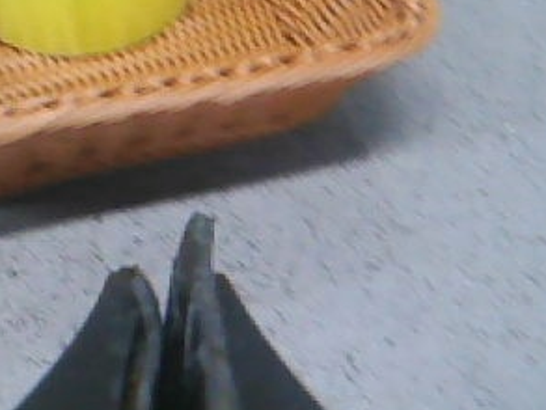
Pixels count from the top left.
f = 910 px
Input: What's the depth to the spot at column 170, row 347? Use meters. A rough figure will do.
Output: 0.11 m
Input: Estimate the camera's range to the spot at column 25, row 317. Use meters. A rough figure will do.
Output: 0.33 m
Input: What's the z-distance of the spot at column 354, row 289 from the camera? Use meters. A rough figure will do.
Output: 0.34 m
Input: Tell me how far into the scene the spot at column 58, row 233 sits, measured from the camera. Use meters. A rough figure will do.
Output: 0.36 m
